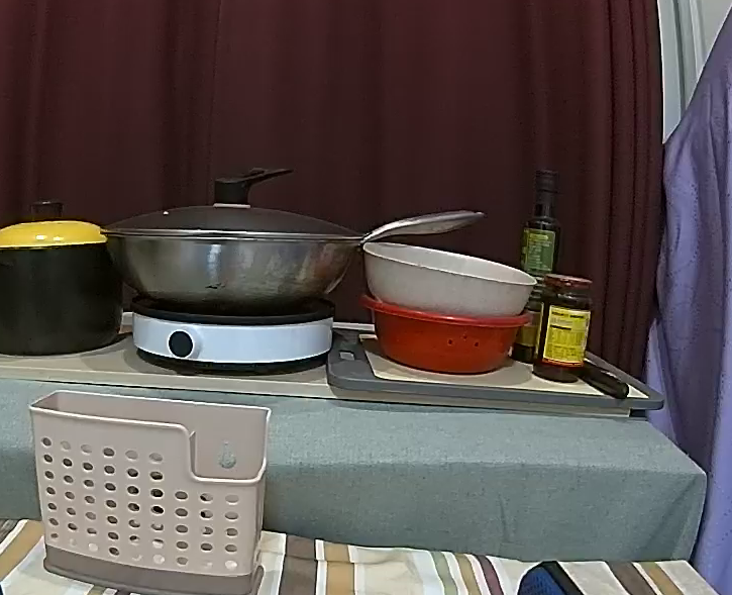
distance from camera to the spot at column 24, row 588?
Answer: 39.8 cm.
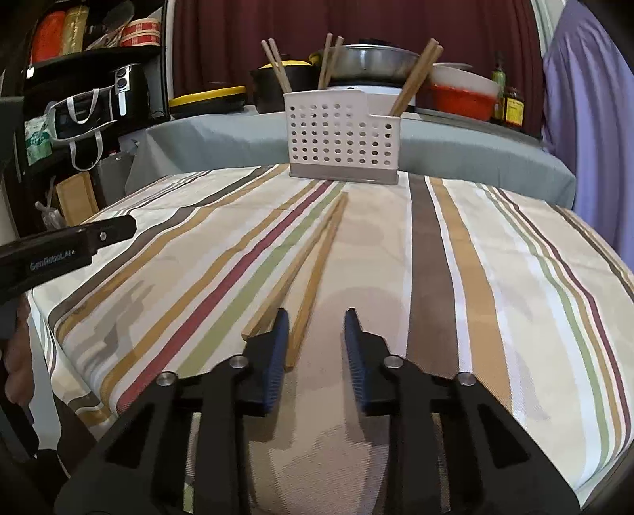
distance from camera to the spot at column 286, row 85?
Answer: 31.6 cm.
